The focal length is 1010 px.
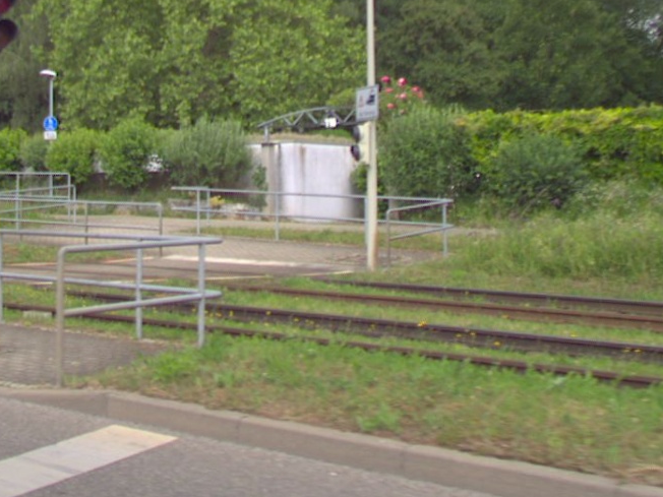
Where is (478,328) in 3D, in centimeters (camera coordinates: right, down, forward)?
(151, 82, 1144)

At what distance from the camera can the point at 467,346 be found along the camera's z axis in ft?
33.0

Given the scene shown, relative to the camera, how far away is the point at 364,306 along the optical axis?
13.0 m

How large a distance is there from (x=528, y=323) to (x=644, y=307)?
2.37 m

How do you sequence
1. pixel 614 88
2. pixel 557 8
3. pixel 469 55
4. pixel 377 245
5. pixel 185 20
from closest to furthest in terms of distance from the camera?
pixel 377 245
pixel 185 20
pixel 469 55
pixel 557 8
pixel 614 88

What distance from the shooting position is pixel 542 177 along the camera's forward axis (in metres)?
21.5

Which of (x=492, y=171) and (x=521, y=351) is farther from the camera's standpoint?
(x=492, y=171)

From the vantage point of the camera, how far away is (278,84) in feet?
149

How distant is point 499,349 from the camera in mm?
9922

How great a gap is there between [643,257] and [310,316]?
5.34 m

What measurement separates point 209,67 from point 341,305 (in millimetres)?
35555

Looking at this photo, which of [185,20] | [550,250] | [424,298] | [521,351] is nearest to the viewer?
[521,351]

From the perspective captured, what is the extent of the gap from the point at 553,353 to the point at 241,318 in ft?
11.4

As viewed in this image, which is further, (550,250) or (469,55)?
(469,55)

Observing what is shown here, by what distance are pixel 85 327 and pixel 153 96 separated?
4332cm

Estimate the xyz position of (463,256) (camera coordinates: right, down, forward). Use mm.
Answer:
(2200, 115, 18409)

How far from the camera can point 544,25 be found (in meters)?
69.8

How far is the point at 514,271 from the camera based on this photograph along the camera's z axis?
1563 centimetres

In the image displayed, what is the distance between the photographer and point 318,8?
49.6 m

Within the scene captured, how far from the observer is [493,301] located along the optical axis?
13.7 m

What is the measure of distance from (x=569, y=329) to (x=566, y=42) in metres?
60.6

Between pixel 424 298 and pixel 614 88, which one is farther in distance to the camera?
pixel 614 88

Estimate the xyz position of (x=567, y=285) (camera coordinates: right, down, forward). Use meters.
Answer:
(3.23, 0.46, 15.19)
